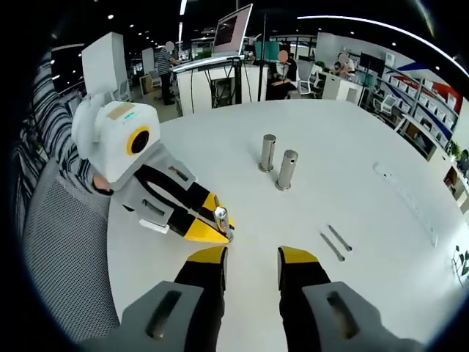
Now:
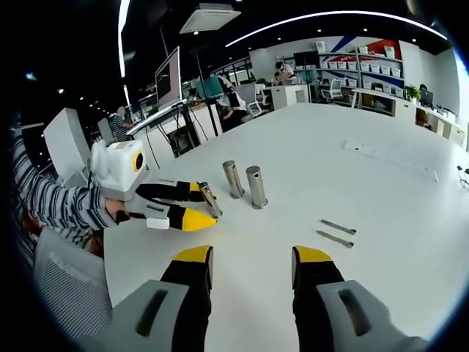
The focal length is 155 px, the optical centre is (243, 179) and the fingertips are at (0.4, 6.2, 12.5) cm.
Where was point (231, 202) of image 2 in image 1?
[257, 173]
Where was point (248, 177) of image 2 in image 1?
[284, 159]
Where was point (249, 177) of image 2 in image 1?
[285, 159]
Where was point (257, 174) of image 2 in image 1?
[293, 160]
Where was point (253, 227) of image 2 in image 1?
[269, 205]
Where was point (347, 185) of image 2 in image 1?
[362, 205]
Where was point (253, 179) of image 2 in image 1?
[288, 163]
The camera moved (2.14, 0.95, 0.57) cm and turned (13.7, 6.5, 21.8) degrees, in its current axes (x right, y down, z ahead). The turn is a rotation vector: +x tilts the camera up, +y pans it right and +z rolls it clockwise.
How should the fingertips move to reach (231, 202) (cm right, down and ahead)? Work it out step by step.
Same point in image 1: (257, 173)
Lens distortion: small
With the camera's turn undone = (257, 173) rotated by (-13.7, -6.5, -21.8) degrees = (244, 208)
Shift in x = 244 - 231 = 13 px
Pixels from centre = 244 - 243 = 1 px
Depth = (focal length * move right - pixels from centre * move ahead) / shift = (155 * 2.14 - 1 * 0.57) / 13 = (331.7 - 0.57) / 13 = 331.13 / 13 = 25.5 cm
Right of the camera = (x - centre x) * depth / focal length = (231 - 243) * 25.5 / 155 = -2.0 cm
Down from the camera = (y - centre y) * depth / focal length = (202 - 179) * 25.5 / 155 = 3.8 cm
Offset = (right, down, depth) - fingertips = (-2.0, 3.8, 25.5) - (0.4, 6.2, 12.5) = (-2.4, -2.4, 13.0) cm
Is that point where the fingertips would close? no
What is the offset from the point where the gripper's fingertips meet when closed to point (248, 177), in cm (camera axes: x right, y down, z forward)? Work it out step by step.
Same point in image 1: (284, 159)
Lens distortion: small
With the camera's turn undone = (284, 159) rotated by (-13.7, -6.5, -21.8) degrees = (263, 185)
Shift in x = 263 - 248 = 15 px
Pixels from centre = 263 - 243 = 20 px
Depth = (focal length * move right - pixels from centre * move ahead) / shift = (155 * 2.14 - 20 * 0.57) / 15 = (331.7 - 11.4) / 15 = 320.3 / 15 = 21.4 cm
Right of the camera = (x - centre x) * depth / focal length = (248 - 243) * 21.4 / 155 = 0.7 cm
Down from the camera = (y - centre y) * depth / focal length = (177 - 179) * 21.4 / 155 = -0.3 cm
Offset = (right, down, depth) - fingertips = (0.7, -0.3, 21.4) - (0.4, 6.2, 12.5) = (0.3, -6.5, 8.9) cm
Is that point where the fingertips would close? no
